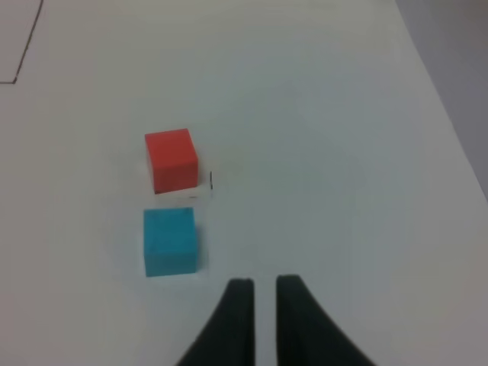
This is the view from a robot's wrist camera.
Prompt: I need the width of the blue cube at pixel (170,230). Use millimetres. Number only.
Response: 40

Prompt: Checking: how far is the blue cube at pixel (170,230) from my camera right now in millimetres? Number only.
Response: 364

